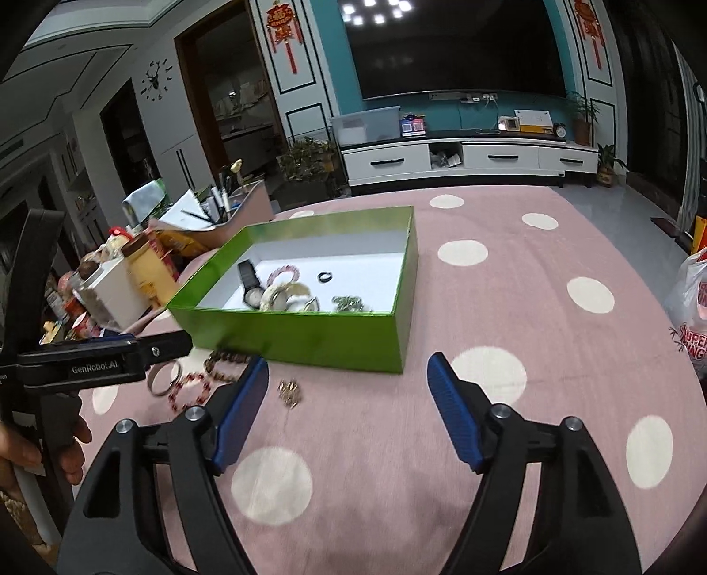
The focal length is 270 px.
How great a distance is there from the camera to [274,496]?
0.158m

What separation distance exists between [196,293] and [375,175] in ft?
5.703

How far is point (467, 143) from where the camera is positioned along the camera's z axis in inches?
60.56

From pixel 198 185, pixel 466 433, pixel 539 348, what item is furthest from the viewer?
pixel 198 185

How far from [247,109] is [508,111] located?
11.980 ft

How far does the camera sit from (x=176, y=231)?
47.9cm

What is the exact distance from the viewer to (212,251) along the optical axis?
0.529 metres

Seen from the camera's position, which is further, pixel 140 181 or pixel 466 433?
pixel 140 181

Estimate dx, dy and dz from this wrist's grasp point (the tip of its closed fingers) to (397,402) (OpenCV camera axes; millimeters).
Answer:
(39, 59, 81)

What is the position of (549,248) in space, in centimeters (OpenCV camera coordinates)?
(29.7, -5.8, 32.1)

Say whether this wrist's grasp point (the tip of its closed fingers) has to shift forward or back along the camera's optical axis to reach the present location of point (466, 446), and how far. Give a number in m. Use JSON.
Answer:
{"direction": "back", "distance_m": 0.061}

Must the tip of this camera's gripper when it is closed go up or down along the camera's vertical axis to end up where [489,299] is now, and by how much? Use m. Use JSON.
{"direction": "up", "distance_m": 0.023}

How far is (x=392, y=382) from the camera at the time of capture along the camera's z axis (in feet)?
0.746

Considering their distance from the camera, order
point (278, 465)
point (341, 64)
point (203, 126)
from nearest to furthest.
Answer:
1. point (278, 465)
2. point (341, 64)
3. point (203, 126)

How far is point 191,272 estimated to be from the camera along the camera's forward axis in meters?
0.480

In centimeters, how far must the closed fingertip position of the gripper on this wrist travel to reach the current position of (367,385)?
11.5

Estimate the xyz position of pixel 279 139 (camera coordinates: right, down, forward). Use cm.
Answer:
(-104.3, -219.0, 352.8)

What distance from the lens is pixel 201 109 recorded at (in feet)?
6.574

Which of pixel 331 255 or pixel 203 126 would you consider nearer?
pixel 331 255

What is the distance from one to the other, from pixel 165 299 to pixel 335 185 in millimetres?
1784

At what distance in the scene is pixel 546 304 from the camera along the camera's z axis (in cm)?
24.6

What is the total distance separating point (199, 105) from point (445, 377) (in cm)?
303.8

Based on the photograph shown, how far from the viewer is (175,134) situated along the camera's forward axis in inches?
82.76

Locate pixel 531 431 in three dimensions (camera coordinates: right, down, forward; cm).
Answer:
(5.9, 4.7, 6.4)

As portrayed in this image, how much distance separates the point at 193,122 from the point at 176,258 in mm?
2443

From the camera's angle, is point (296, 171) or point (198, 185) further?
point (198, 185)

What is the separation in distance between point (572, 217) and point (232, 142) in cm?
339.9
